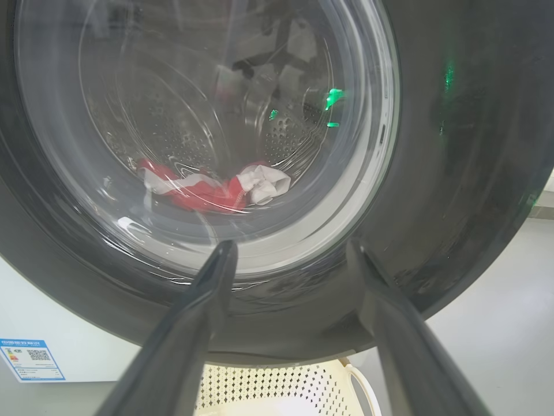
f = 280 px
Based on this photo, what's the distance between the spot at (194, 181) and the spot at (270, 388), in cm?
38.0 cm
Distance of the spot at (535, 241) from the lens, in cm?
116.6 cm
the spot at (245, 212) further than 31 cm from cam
yes
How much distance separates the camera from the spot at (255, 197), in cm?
39.3 cm
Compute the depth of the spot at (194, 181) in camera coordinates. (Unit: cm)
38.2 cm
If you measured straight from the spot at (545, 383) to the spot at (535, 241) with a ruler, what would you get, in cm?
84.3 cm
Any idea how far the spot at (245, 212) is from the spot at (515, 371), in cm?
74.9 cm
